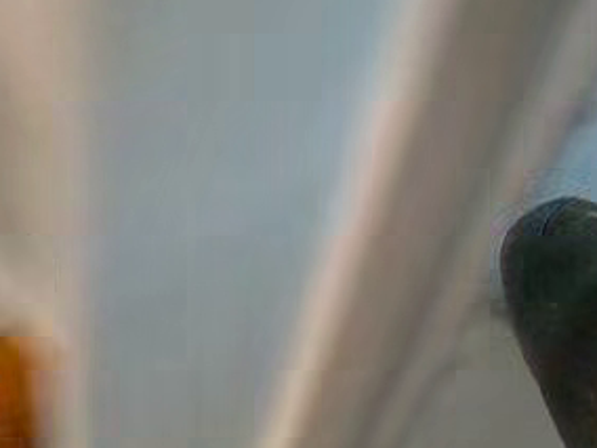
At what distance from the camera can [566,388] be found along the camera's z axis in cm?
9.3

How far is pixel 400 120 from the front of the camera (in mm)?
185

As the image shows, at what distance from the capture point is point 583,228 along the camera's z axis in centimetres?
9.6

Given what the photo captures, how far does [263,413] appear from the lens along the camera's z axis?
243mm
